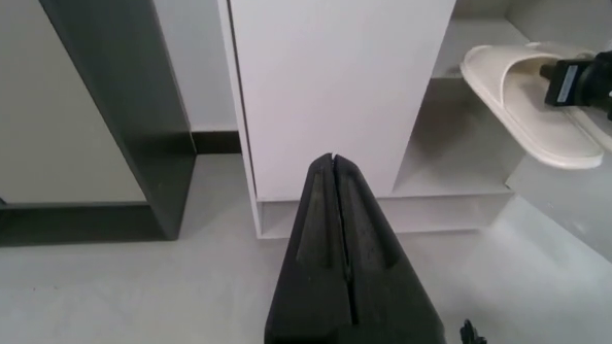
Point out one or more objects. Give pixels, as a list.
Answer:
- slippers (523, 95)

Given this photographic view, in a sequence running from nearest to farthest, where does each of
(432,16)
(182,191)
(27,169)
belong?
(432,16) < (27,169) < (182,191)

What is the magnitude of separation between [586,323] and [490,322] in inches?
5.97

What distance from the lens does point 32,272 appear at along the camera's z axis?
0.517m

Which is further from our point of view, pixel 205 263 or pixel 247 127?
pixel 205 263

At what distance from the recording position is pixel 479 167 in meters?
0.535

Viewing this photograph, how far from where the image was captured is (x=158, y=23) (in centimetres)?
50.8

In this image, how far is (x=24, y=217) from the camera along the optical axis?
546 mm

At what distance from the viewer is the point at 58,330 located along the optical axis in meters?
0.464

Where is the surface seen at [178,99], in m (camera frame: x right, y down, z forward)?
(-0.226, -0.128, 0.598)

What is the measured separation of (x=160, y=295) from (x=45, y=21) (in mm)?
382

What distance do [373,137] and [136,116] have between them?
0.986 feet

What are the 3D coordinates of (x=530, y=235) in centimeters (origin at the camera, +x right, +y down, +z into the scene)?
(40.5, 11.5, 59.9)

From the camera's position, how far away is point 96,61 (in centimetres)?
34.1

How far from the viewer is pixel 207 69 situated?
1.886 feet

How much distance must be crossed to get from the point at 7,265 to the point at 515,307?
807mm

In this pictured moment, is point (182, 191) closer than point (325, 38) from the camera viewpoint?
No

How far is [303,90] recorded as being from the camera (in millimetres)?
352
